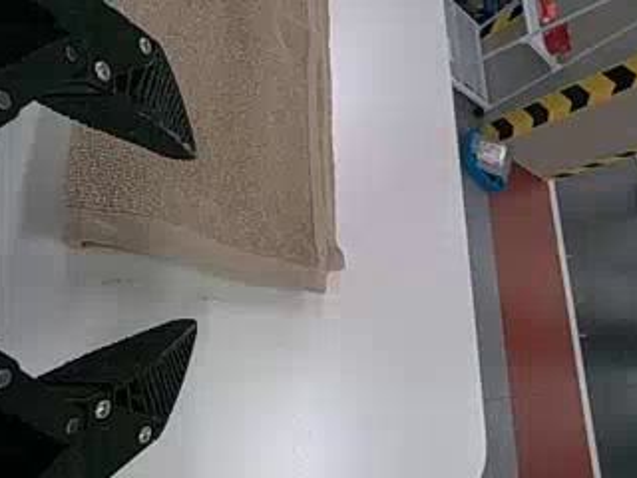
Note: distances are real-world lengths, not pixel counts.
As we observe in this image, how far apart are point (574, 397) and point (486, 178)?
4.470ft

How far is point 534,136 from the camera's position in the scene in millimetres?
2223

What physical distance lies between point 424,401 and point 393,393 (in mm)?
38

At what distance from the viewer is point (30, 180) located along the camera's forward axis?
0.209 metres

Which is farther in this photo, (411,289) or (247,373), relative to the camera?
(411,289)

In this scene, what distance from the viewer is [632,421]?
285.3 cm

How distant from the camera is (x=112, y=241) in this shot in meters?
0.220

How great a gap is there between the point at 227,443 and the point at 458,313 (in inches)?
9.63

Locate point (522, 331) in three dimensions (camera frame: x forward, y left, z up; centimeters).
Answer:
(209.7, -103.0, -46.7)

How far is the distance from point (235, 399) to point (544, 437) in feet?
7.473

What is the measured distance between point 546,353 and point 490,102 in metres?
1.385

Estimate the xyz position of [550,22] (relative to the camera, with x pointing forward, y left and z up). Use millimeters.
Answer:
(1857, -1050, 980)

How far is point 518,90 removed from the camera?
2.094 metres

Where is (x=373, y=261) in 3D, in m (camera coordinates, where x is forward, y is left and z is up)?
(0.339, -0.044, -0.018)

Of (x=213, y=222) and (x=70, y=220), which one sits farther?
(x=213, y=222)

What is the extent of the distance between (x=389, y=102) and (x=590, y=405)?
110.23 inches

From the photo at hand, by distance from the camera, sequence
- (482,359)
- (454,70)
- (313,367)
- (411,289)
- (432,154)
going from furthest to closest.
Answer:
(454,70), (482,359), (432,154), (411,289), (313,367)

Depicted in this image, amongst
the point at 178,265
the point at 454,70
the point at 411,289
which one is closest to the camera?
the point at 178,265

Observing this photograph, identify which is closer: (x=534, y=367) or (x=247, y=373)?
(x=247, y=373)

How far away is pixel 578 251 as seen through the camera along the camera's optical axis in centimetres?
289.1

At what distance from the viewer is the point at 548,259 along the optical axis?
251.1 cm

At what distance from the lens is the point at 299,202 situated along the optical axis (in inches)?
11.64

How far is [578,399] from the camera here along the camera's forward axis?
235.0 cm
